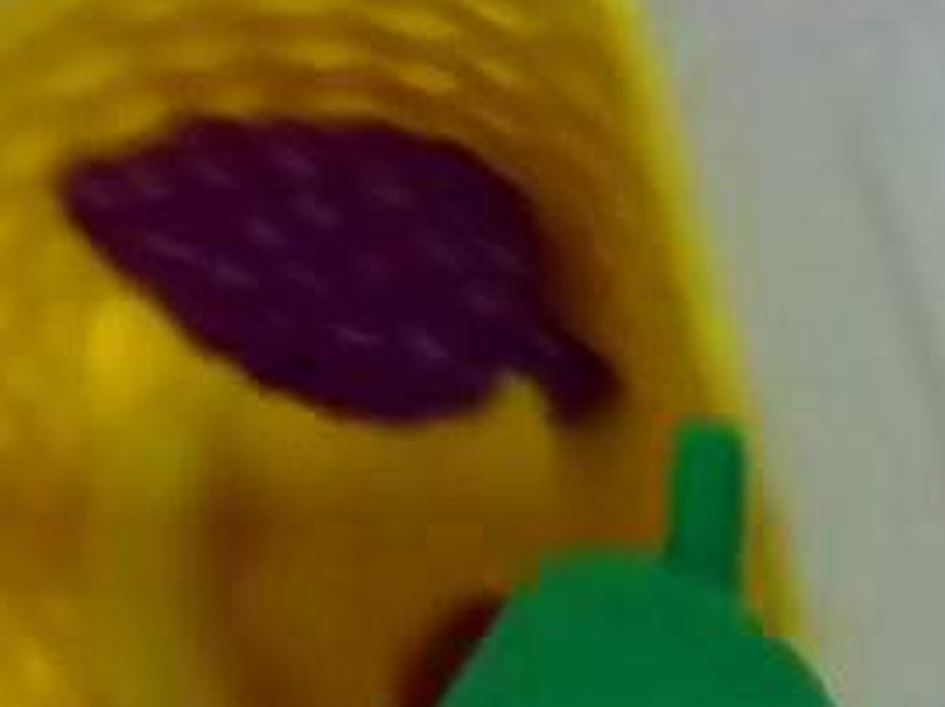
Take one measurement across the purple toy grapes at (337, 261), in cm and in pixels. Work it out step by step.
Physical size ≈ 7.0 cm
Edge pixels: (337, 124), (337, 414)
Apparent size = 414 − 124 = 290 px
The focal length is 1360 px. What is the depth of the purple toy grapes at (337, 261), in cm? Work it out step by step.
Depth = focal length × physical size / apparent size = 1360 × 7.0 / 290 = 32.8 cm
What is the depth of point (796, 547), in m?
0.330
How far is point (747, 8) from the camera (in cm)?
33.4
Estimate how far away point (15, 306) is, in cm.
31.4
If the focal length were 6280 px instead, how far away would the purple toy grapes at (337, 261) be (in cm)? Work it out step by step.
Depth = focal length × physical size / apparent size = 6280 × 7.0 / 290 = 151.6 cm
